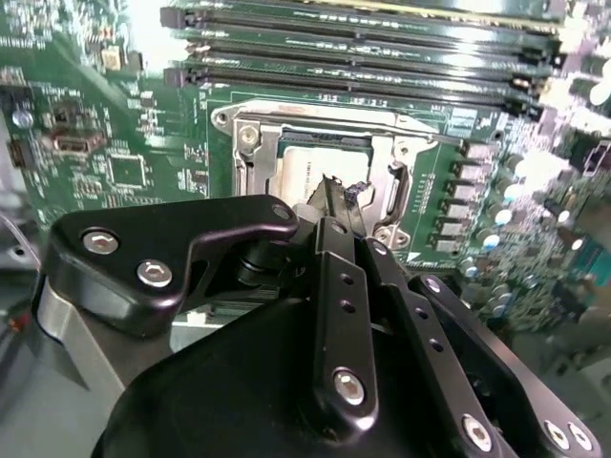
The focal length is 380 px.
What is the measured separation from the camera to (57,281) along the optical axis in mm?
69

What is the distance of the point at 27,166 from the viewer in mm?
176

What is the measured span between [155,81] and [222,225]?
0.098 meters

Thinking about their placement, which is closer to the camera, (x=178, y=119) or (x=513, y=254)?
(x=178, y=119)

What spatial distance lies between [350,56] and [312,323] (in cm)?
11.8

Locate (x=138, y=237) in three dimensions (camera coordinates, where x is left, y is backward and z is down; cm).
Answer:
(3.4, -7.8, 0.2)

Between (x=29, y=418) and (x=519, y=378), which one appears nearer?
(x=519, y=378)

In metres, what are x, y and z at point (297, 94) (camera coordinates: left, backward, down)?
(0.003, -0.161, -0.056)

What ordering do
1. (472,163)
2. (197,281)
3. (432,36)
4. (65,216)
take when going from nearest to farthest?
(65,216) < (197,281) < (432,36) < (472,163)

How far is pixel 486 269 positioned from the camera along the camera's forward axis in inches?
8.36

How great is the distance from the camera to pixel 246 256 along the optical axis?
0.107m

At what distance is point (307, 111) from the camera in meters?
0.164

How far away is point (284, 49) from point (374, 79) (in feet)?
0.128

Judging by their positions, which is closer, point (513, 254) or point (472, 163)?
point (472, 163)

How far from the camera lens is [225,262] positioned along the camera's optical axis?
4.25 inches

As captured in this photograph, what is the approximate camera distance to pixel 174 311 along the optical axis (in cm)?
7.1

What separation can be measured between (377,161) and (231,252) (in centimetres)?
9.1

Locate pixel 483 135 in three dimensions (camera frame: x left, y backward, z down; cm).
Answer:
(-8.2, -17.3, -4.2)

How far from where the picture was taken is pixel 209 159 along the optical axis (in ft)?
0.580

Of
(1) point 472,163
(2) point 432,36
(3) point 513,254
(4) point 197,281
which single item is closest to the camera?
(4) point 197,281

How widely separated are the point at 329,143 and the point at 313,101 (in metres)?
0.020

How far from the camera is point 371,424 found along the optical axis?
6.1 cm

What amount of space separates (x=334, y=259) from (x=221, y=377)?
45 mm
